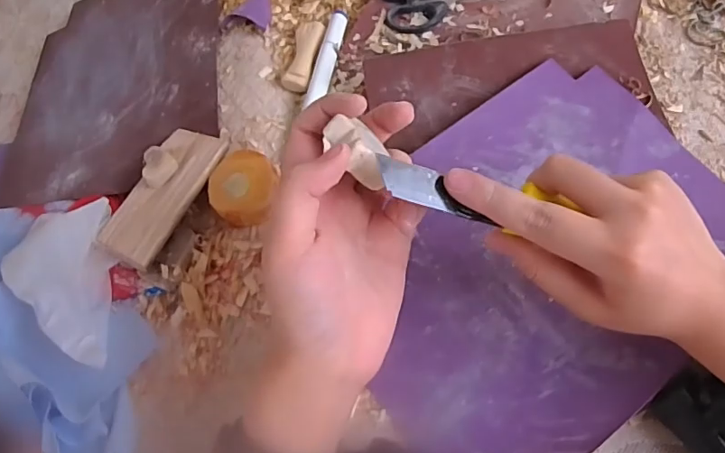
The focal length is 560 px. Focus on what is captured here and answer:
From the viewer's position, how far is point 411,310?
13.72 inches

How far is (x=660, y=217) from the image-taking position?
22.8 cm

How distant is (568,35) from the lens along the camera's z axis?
15.55 inches

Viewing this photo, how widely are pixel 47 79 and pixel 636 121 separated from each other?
0.547 metres

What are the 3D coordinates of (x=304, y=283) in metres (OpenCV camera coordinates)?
(-0.026, 0.025, 0.239)

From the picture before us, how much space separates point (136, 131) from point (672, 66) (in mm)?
455

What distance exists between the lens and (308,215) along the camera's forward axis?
243 mm

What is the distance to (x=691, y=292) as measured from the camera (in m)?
0.230

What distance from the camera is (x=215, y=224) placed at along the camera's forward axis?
393 millimetres

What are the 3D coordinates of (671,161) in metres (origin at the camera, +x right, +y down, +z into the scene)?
(0.221, -0.044, 0.352)

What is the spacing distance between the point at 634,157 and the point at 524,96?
94 mm

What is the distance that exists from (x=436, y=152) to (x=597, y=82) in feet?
0.448

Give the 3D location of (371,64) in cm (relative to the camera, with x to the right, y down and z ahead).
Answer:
(0.5, -12.3, 41.4)

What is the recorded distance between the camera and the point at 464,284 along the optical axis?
0.350m

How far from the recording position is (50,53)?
50.6 cm

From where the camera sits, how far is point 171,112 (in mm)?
440
